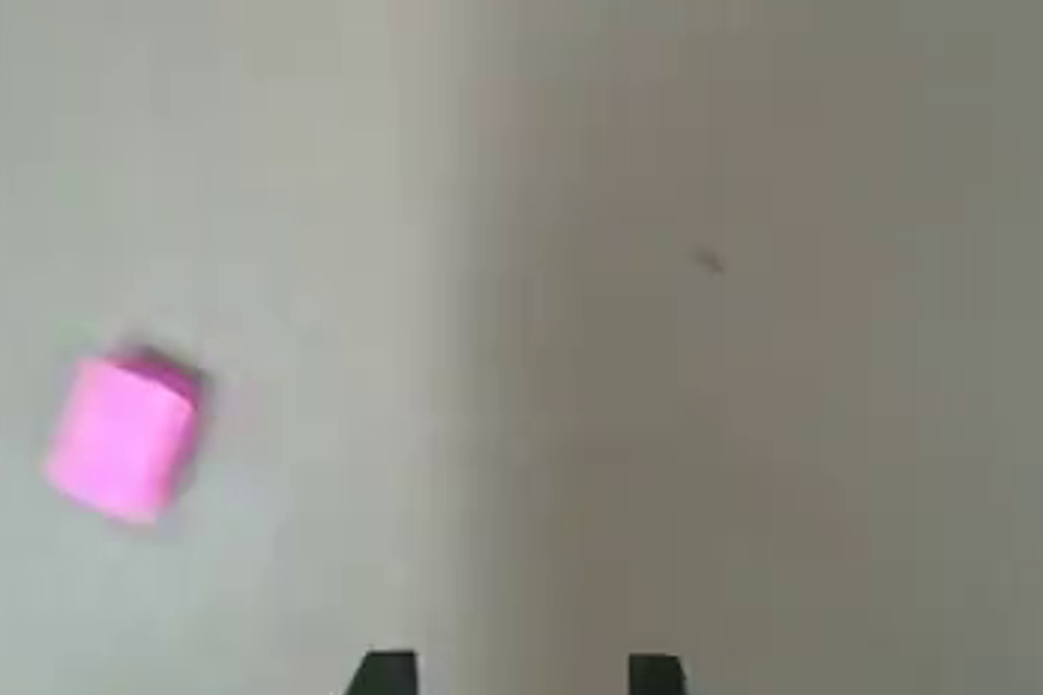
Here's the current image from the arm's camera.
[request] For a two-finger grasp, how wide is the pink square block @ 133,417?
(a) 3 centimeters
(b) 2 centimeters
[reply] a
